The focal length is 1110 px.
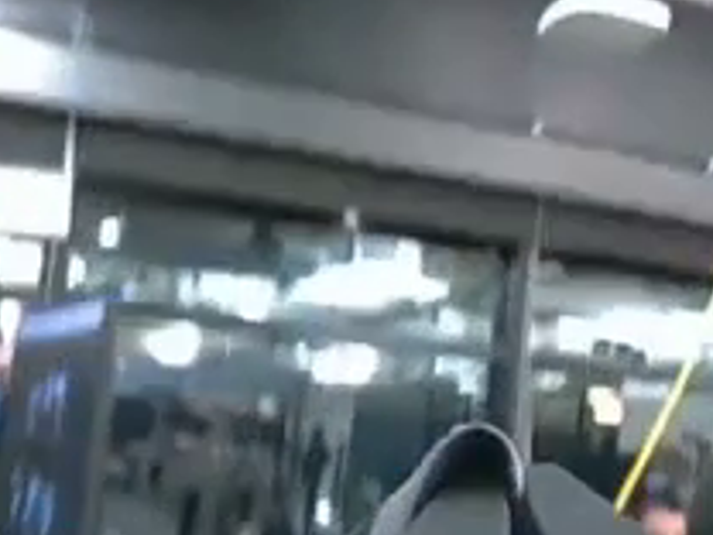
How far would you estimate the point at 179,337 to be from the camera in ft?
11.750

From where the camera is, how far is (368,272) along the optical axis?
3792 mm

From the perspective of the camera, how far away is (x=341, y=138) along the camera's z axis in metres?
3.611

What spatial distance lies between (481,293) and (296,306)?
2.187 ft

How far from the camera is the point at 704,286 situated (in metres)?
4.120

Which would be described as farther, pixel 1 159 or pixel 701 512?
pixel 701 512

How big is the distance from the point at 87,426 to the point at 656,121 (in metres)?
3.329

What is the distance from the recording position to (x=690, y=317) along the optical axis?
4.085m

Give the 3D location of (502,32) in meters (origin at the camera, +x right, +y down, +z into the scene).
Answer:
(0.511, -0.812, 3.860)

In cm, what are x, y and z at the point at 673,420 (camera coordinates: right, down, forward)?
(117.1, 56.3, 400.2)

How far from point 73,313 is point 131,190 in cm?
245.8

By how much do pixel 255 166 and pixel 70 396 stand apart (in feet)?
8.297

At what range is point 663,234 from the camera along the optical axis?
4.039 metres

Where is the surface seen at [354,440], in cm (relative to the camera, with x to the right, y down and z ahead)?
(0.0, 58.2, 369.8)

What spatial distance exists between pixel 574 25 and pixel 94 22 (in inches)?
63.14

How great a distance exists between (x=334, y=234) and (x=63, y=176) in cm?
89.7

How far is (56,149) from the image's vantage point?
3.424 m

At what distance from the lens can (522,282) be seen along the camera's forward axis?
153.92 inches

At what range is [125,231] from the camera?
11.648 ft

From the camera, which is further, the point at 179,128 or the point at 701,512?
the point at 701,512
